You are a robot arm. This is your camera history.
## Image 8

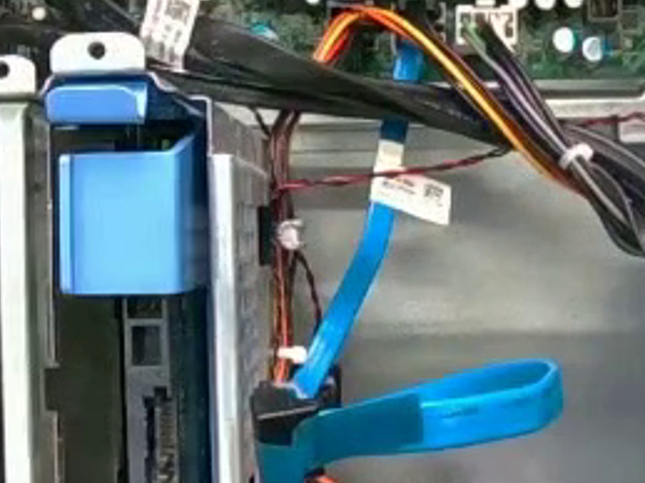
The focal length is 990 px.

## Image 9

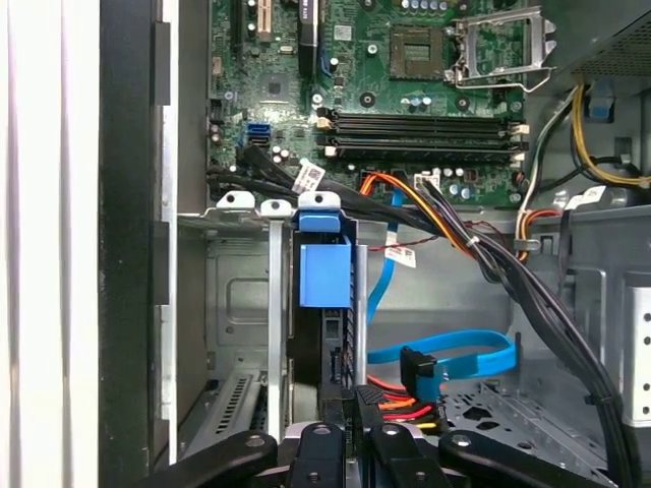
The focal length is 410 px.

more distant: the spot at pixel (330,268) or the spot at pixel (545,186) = The spot at pixel (545,186)
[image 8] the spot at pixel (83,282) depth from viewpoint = 18.5cm
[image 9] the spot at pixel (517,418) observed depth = 26.7cm
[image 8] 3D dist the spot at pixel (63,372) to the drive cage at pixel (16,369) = 0.9cm
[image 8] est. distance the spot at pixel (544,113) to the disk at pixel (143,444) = 14.0cm
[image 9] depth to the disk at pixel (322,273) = 16.7cm
